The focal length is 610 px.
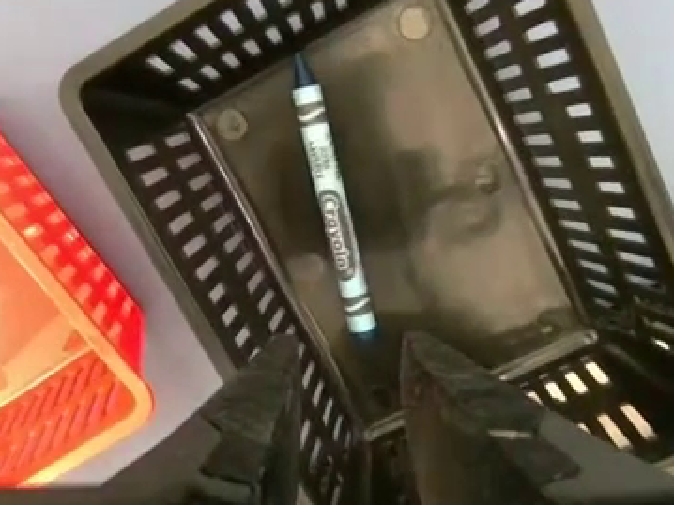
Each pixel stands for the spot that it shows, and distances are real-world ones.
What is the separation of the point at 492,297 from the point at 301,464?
8.4cm

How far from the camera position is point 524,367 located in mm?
207

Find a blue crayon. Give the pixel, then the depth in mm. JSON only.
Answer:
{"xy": [329, 194], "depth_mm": 184}

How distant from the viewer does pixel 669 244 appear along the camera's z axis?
0.479 feet

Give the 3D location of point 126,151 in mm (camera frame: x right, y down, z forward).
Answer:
(-51, -24, 144)

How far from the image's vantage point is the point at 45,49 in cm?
17.8

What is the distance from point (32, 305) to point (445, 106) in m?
0.148

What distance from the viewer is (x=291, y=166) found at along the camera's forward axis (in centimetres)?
19.0

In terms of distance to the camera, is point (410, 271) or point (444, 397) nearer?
point (444, 397)

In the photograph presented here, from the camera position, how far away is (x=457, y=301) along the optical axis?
203 mm

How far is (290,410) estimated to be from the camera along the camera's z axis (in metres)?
0.078

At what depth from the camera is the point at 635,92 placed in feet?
0.625

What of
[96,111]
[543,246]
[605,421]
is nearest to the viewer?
[96,111]

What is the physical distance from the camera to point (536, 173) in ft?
0.617

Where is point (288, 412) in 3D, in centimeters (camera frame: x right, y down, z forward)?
(-0.6, 2.1, 7.8)

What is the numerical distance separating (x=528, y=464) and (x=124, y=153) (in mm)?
115

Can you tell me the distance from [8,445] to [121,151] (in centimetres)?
10.6

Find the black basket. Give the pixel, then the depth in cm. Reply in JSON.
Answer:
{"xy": [447, 175], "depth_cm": 19.3}

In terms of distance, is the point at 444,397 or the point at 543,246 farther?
the point at 543,246
